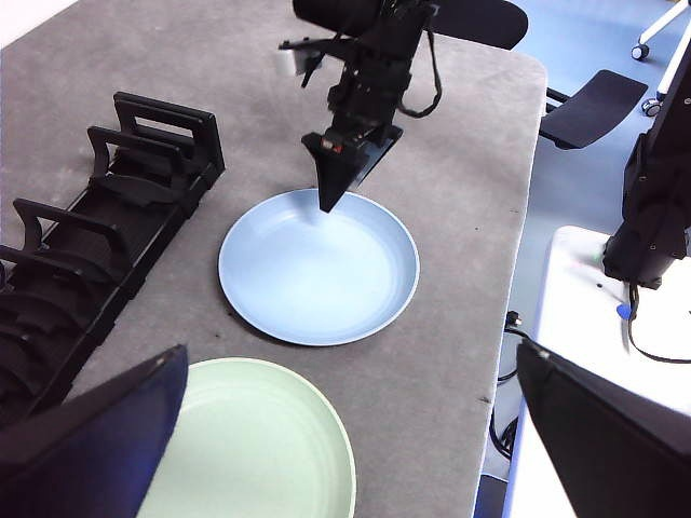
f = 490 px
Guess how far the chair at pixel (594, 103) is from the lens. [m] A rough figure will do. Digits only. 1.41
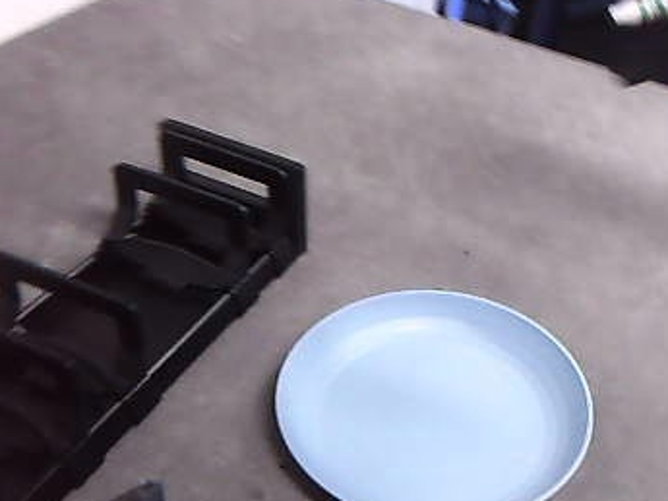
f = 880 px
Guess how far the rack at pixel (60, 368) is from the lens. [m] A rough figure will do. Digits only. 0.50
